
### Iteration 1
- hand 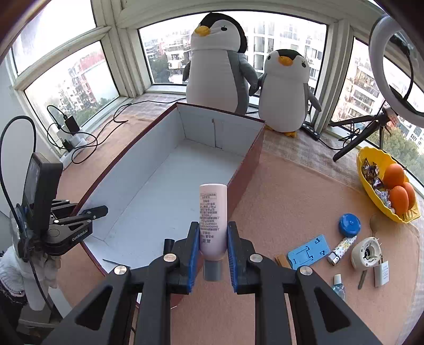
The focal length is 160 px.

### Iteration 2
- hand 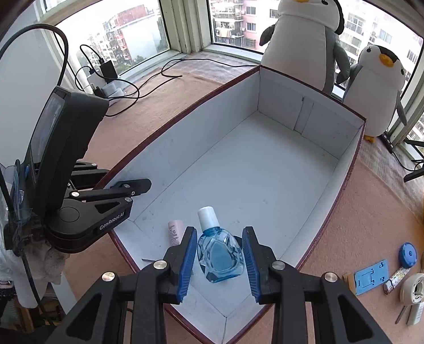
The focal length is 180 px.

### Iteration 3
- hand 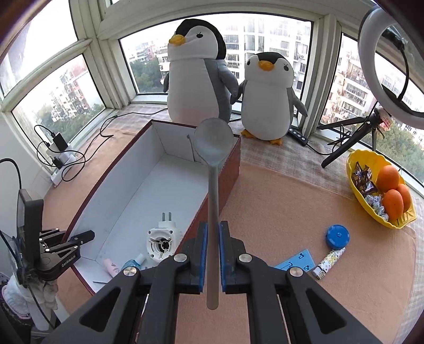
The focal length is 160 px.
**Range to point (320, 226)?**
25.5 cm

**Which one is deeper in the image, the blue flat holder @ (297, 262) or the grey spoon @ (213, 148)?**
the blue flat holder

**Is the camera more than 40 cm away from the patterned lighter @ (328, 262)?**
no

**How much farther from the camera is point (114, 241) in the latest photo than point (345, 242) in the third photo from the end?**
6.0 cm

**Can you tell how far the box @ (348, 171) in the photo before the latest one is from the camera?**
13.5 cm

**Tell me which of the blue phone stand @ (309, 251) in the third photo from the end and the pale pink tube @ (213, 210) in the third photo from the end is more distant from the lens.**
the blue phone stand

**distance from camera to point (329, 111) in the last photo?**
33.7 cm

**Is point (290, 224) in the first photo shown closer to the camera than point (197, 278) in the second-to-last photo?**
no

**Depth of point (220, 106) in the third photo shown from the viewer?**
36.5 cm

